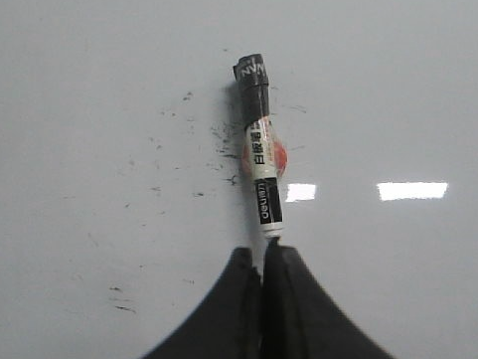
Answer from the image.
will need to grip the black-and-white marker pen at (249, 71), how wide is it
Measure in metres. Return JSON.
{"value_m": 0.018}
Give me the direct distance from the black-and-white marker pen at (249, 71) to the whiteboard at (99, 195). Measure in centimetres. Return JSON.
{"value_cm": 12.9}
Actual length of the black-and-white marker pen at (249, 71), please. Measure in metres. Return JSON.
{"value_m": 0.115}
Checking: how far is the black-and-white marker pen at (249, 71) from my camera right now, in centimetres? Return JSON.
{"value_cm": 30.8}
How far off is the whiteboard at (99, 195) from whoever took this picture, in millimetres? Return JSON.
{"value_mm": 325}
